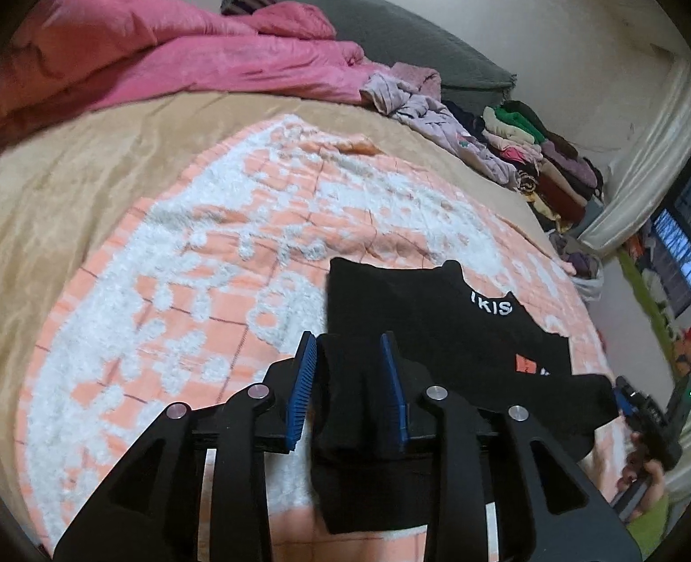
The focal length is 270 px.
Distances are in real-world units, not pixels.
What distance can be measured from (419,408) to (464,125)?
188.5cm

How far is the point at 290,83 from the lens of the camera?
556 mm

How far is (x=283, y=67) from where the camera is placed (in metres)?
0.548

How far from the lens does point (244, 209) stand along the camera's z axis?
250 mm

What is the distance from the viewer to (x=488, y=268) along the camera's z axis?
40.4 cm

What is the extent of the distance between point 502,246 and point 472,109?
5.424 feet

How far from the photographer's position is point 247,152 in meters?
0.333

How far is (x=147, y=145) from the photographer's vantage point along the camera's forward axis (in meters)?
0.272

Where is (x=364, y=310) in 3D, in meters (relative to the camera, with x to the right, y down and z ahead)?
(0.015, 0.023, 0.214)

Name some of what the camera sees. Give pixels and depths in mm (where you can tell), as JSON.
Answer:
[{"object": "peach-and-white fleece blanket", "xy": [179, 267], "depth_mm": 192}, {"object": "glossy pink quilt", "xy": [170, 58]}]

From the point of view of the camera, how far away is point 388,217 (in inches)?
14.26

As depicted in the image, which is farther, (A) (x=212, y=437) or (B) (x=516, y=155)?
(B) (x=516, y=155)

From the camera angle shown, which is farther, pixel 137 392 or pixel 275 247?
pixel 275 247

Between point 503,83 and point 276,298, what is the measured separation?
2193 millimetres

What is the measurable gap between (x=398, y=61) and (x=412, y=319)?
187.5 cm

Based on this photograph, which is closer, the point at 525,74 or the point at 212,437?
the point at 212,437

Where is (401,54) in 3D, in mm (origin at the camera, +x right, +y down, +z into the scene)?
(366, -1489, 1319)

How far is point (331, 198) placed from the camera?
33.2 cm
